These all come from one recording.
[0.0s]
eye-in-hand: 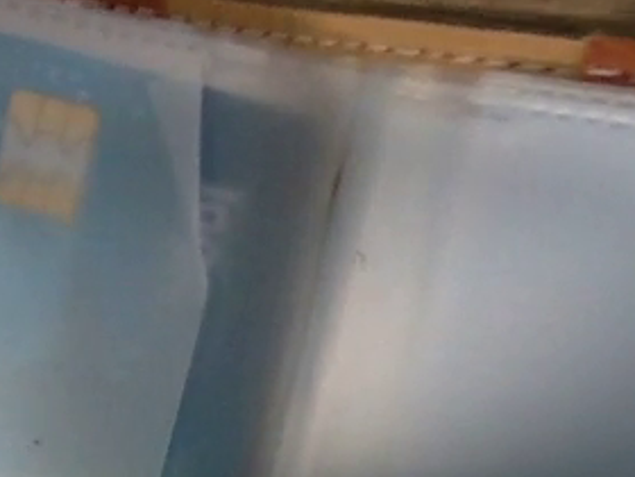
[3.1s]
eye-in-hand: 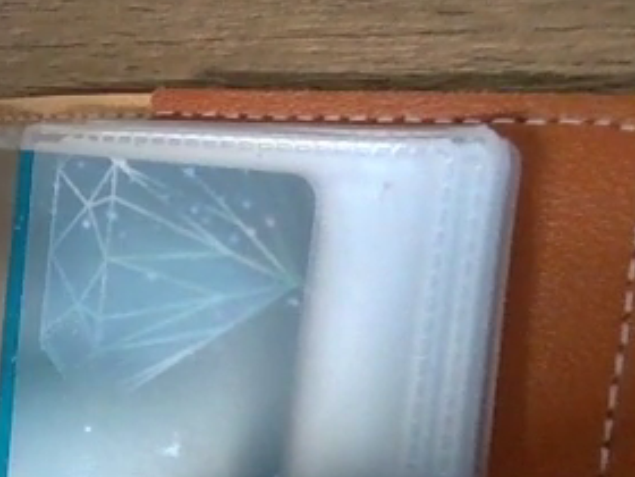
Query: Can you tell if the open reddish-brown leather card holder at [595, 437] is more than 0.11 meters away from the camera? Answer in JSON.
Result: {"estimate": false}
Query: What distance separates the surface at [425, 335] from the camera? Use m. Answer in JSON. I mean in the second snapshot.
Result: {"estimate_m": 0.087}
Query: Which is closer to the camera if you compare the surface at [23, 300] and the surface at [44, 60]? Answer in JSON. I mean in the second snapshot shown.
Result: {"estimate": "surface at [23, 300]"}
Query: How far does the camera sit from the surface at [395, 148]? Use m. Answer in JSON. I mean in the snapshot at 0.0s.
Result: {"estimate_m": 0.085}
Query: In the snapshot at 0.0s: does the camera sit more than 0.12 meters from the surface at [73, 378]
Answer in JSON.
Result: {"estimate": false}
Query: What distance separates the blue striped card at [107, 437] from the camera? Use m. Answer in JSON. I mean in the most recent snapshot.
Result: {"estimate_m": 0.098}
